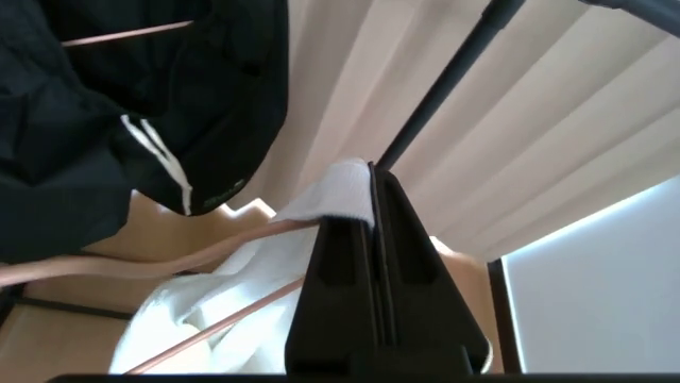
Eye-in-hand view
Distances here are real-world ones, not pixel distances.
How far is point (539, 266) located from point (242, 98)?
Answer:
Best guess: 53.5in.
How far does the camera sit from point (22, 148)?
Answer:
It's 13.4in away.
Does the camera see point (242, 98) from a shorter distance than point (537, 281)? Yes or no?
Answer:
yes
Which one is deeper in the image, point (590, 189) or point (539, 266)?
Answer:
Point (539, 266) is deeper.
